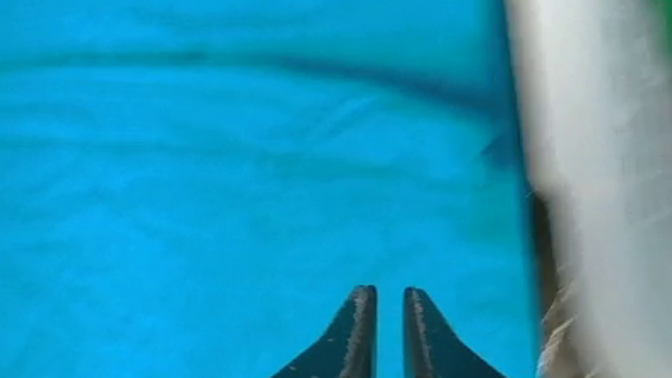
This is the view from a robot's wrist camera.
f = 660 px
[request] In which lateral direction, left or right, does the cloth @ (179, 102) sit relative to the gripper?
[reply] Left
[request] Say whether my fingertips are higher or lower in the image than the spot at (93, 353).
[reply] Higher
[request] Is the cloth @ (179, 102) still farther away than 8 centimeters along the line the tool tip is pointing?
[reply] Yep
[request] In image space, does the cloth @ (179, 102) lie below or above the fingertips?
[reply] Above
